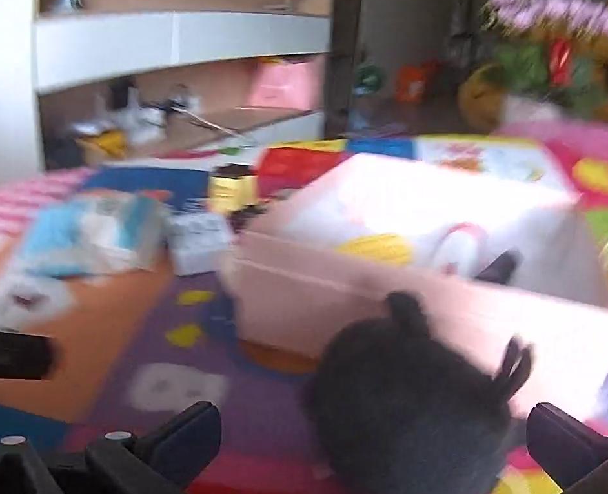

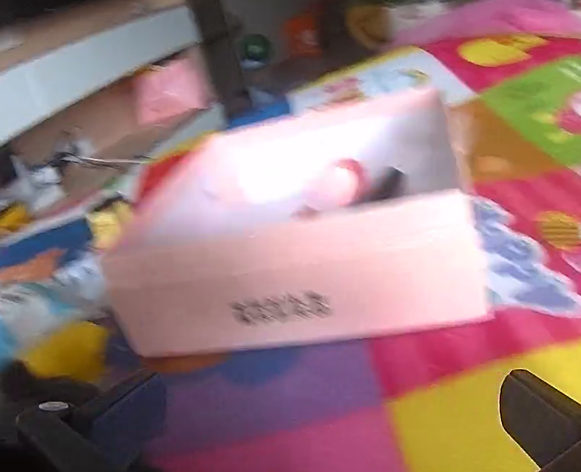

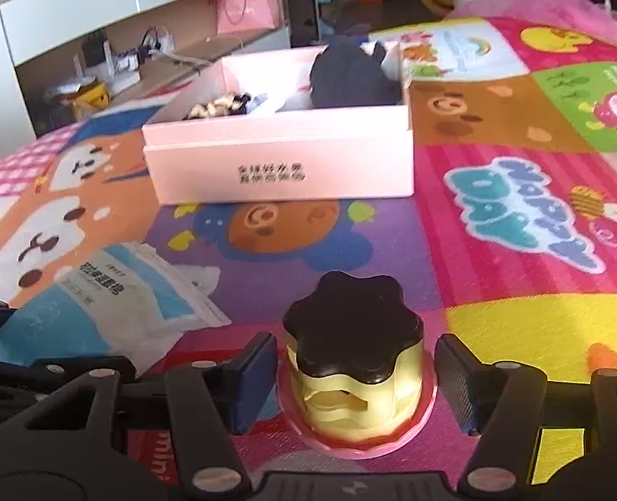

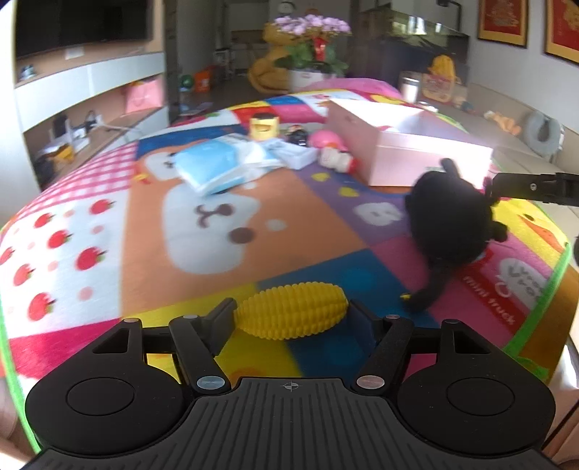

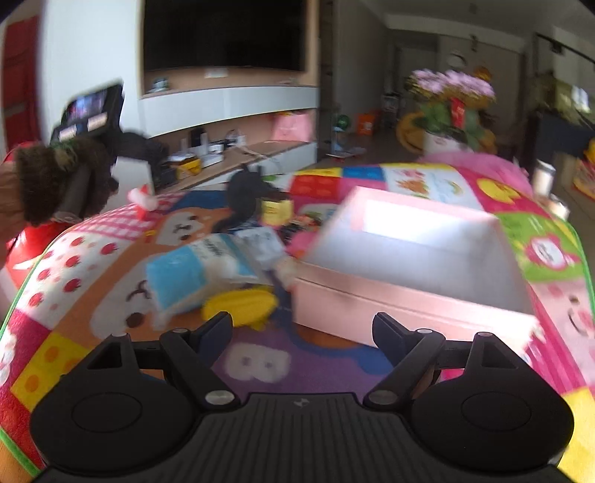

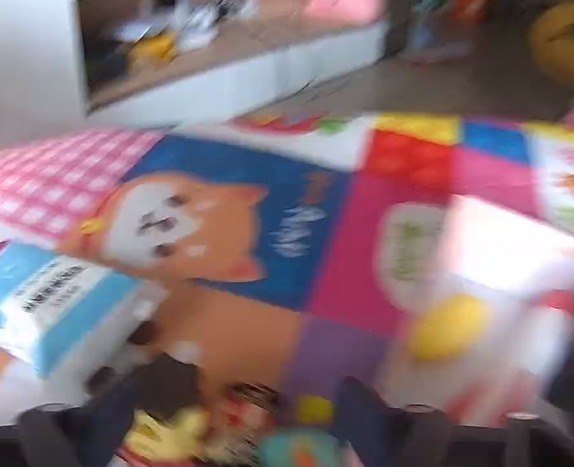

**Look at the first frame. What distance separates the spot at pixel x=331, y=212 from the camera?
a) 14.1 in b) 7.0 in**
a) 14.1 in

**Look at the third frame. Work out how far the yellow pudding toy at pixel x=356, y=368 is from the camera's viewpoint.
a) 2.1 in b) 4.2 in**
b) 4.2 in

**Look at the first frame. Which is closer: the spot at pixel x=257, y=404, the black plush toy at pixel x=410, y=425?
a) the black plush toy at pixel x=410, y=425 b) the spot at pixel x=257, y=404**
a) the black plush toy at pixel x=410, y=425

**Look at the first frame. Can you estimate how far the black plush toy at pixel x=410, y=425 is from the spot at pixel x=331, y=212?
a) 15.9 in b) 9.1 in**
b) 9.1 in

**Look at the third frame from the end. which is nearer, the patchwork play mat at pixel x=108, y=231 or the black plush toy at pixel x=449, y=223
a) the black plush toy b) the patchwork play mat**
a) the black plush toy

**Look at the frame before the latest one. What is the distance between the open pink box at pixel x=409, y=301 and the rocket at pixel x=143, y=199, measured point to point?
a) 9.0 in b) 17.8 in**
b) 17.8 in

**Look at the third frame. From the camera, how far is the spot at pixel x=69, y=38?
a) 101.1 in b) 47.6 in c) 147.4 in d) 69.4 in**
b) 47.6 in

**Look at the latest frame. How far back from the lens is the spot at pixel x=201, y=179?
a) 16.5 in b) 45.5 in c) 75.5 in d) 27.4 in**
a) 16.5 in

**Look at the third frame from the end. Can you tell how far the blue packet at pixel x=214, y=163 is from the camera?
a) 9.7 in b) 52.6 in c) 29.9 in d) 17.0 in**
a) 9.7 in

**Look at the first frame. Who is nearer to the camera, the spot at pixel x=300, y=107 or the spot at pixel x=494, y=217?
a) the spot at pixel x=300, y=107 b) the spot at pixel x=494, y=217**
b) the spot at pixel x=494, y=217

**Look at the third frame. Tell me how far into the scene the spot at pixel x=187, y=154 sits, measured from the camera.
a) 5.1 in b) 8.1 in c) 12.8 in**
c) 12.8 in

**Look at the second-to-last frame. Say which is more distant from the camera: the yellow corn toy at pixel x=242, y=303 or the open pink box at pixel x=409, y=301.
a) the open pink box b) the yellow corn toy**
b) the yellow corn toy

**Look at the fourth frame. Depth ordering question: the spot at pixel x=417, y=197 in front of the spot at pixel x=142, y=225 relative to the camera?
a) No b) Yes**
b) Yes

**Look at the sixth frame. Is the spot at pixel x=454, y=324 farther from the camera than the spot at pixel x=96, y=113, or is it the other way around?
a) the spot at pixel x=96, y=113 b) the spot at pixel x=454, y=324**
a) the spot at pixel x=96, y=113

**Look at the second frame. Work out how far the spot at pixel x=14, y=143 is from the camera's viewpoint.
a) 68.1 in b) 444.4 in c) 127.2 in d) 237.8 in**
a) 68.1 in

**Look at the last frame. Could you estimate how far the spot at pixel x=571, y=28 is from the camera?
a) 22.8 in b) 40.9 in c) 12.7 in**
b) 40.9 in

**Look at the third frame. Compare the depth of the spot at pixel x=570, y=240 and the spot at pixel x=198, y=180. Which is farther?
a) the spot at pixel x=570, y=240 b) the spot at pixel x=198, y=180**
b) the spot at pixel x=198, y=180

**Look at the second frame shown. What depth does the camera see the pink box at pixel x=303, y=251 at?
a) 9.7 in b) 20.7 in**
a) 9.7 in

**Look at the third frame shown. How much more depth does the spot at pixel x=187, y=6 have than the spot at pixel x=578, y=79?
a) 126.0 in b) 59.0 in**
b) 59.0 in

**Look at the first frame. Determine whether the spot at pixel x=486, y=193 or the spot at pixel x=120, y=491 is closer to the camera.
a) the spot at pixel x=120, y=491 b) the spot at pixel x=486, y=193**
a) the spot at pixel x=120, y=491

